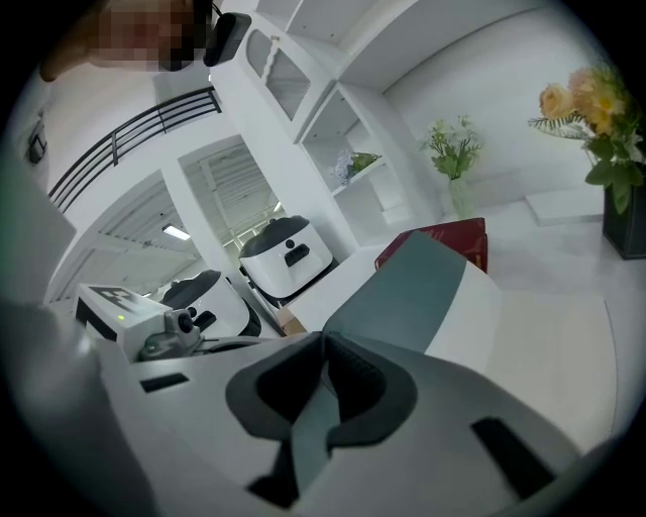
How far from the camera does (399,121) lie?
383mm

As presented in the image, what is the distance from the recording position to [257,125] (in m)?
1.058

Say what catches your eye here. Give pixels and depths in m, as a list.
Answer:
- notebook (459, 239): 0.227 m

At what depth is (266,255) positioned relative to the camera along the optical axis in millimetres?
830

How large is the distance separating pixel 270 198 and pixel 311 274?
177.29 inches

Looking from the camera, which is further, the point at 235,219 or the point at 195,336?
the point at 235,219

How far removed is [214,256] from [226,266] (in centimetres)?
15.1

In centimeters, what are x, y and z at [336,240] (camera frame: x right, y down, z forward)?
(9.0, -12.6, 120.5)

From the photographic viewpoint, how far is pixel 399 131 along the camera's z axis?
0.371m

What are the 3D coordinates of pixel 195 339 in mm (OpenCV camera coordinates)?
(-122, 78, 106)

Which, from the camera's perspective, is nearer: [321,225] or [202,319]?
[202,319]

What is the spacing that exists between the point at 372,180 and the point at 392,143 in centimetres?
32.1

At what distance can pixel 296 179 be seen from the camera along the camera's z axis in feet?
3.739

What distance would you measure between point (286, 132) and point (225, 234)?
4.858 meters

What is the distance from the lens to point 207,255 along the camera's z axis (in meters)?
1.275

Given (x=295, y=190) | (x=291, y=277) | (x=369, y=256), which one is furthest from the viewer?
(x=295, y=190)

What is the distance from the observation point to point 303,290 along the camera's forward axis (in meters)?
0.914

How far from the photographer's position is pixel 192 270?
15.372 feet
